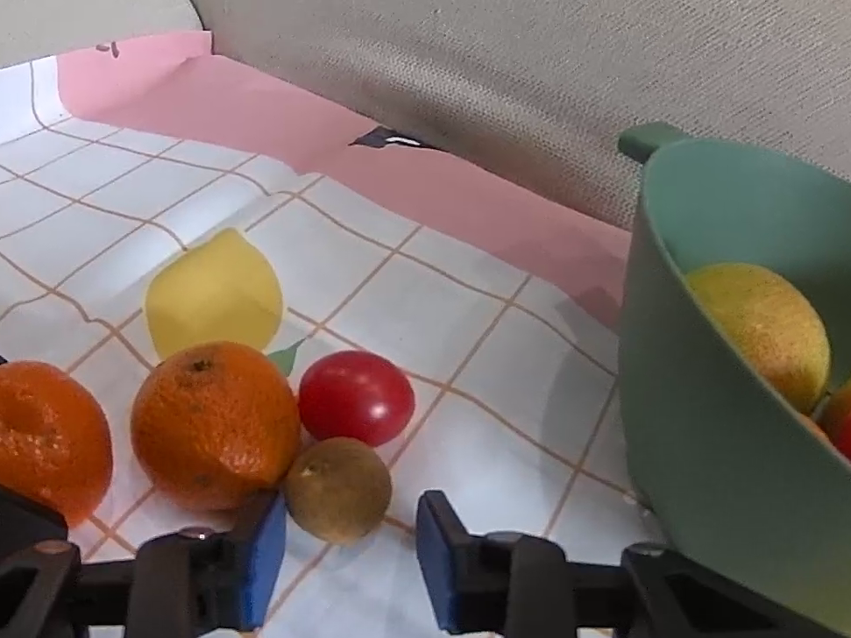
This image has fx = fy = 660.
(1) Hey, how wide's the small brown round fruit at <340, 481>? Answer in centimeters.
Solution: 2.5
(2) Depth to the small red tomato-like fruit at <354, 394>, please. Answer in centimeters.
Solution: 17.4
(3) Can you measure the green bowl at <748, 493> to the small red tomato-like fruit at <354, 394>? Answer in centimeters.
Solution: 10.2
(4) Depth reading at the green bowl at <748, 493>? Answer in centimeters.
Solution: 12.3
